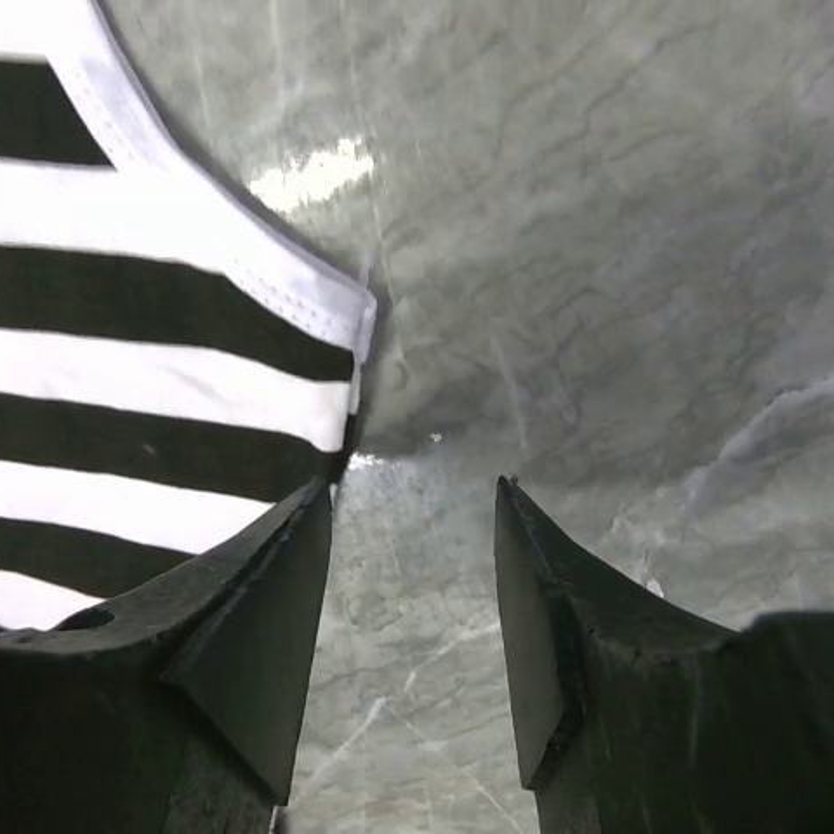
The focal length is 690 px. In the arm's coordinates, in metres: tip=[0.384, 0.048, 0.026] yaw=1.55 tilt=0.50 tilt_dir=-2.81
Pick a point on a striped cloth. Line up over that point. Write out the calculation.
Striped cloth: pixel (113, 369)
Going straight down, the gripper lands at: (423, 471)
Gap right in the image ≈ -0.074 m
Gap up in the image ≈ 0.022 m
Image right, in the arm's axes = (cos(yaw), sin(yaw)) = (cos(1.55), sin(1.55)) = (0.021, 1.000)
Image up, in the arm's axes = (-sin(yaw), cos(yaw)) = (-1.000, 0.021)
Move = gap right * image right + gap up * image up = -0.074 * (0.021, 1.000) + 0.022 * (-1.000, 0.021) = (-0.024, -0.074) m
Goal = tip + move = (0.384, 0.048) + (-0.024, -0.074) = (0.360, -0.026) m
Distance to move = sqrt((-0.024)^2 + (-0.074)^2) = 0.078 m
Lined up to begin with (within 0.02 m)? 0.078 >= 0.02, so no
